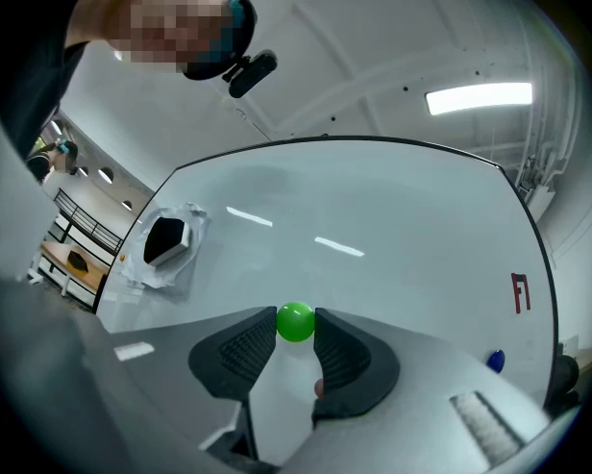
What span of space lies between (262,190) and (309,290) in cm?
19.4

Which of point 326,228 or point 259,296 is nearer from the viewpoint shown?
point 259,296

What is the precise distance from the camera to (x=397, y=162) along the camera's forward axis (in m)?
0.219

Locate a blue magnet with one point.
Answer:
(496, 359)

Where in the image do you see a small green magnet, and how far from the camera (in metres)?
(295, 322), 0.102 metres

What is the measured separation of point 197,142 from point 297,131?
1980mm

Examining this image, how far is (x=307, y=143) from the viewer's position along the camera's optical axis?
31.9 centimetres

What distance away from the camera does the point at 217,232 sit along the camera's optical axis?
0.751 feet

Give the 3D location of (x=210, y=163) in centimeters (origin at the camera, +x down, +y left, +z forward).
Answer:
(-24.5, 28.5, 41.5)

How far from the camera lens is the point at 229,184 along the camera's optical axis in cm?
30.2

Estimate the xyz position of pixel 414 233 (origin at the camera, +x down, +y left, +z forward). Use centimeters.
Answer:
(-0.5, -14.7, 15.0)

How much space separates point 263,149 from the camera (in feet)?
1.175

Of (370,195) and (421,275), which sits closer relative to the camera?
(421,275)

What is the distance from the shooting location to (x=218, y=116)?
5.902 feet

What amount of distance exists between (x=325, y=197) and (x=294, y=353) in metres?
0.201

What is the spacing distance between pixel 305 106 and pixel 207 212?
234.8 centimetres

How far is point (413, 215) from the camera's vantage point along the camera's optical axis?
0.162m

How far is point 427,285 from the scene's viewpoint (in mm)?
119

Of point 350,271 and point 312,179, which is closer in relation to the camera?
point 350,271
